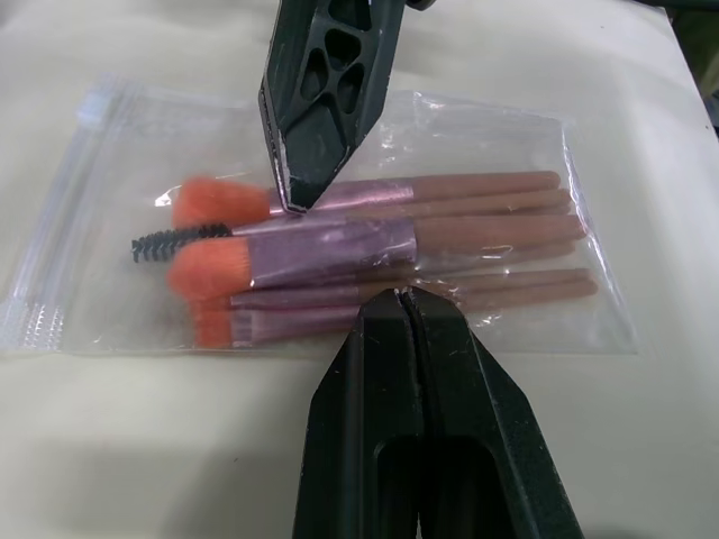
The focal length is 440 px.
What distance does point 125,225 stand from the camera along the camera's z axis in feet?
0.373

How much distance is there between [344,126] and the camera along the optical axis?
97mm

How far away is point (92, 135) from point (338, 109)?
0.278ft

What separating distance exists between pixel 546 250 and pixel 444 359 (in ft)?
0.226

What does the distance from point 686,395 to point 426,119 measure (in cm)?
10.9

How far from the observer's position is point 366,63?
3.70 inches

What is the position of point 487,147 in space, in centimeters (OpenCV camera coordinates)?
(4.2, -3.9, 14.5)

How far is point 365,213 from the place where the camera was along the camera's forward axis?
11.7 cm

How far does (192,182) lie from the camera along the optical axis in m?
0.113

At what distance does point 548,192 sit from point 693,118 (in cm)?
9.8

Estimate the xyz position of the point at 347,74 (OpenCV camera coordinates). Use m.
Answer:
(-0.002, -0.042, 0.096)

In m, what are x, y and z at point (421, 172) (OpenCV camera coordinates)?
(0.019, -0.029, 0.134)

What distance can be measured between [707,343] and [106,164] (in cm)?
16.9

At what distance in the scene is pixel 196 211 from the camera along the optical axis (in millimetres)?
110

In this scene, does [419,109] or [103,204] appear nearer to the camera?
[103,204]

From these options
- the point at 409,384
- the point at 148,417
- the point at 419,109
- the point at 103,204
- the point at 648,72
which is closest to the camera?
the point at 409,384

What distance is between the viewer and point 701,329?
113 mm

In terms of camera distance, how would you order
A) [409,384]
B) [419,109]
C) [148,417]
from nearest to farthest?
1. [409,384]
2. [148,417]
3. [419,109]

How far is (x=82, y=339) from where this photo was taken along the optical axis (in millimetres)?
97

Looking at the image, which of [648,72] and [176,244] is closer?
[176,244]

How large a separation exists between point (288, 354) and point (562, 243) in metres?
0.081

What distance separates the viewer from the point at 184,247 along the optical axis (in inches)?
4.13
